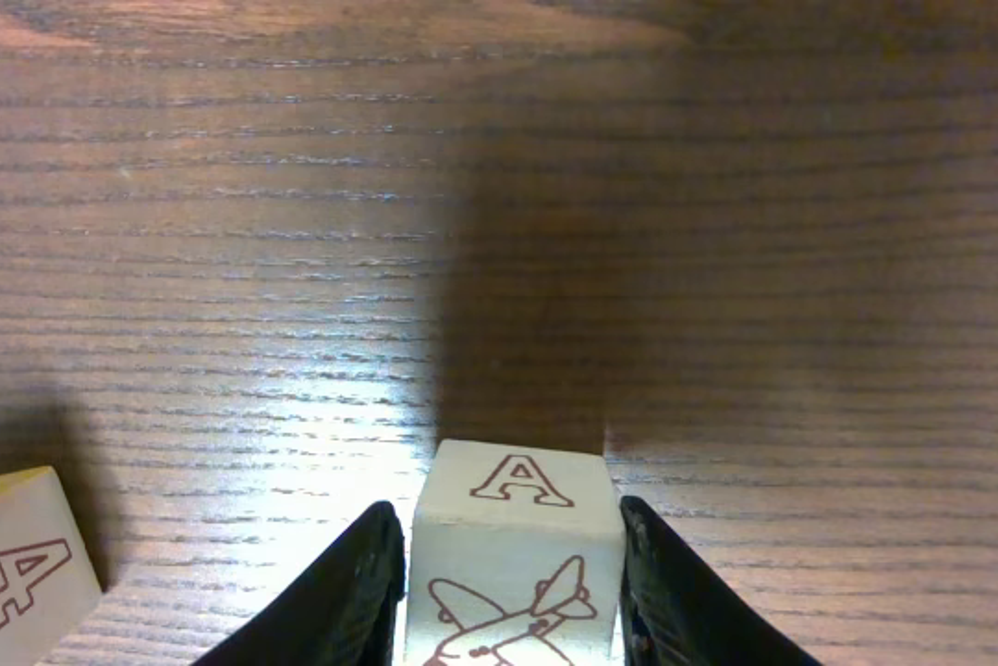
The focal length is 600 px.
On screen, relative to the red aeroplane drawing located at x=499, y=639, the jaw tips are higher.
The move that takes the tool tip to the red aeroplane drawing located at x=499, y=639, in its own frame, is 0.0 in right, 0.1 in down and 0.6 in back.
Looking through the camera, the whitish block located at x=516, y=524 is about 3.2 in away.
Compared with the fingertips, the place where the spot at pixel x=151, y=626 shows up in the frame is lower.
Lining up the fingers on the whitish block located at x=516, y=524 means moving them 0.1 in right and 0.5 in up.
